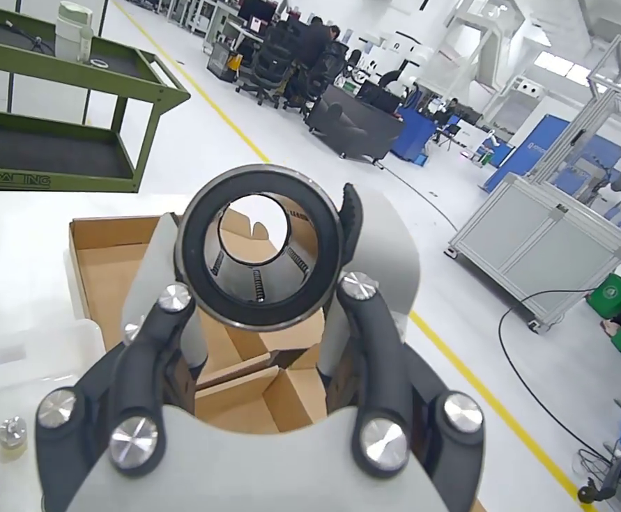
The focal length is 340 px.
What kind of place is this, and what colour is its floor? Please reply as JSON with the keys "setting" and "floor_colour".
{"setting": "workshop or lab", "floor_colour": "white"}
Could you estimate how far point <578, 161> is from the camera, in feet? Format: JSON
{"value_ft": 9}
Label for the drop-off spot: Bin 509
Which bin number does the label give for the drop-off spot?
The label gives bin number 509.
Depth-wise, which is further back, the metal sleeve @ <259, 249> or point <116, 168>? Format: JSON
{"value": "point <116, 168>"}
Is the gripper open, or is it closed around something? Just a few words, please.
Closed around a ring-shaped part
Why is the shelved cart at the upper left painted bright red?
The cart at the upper left is actually green, not red.
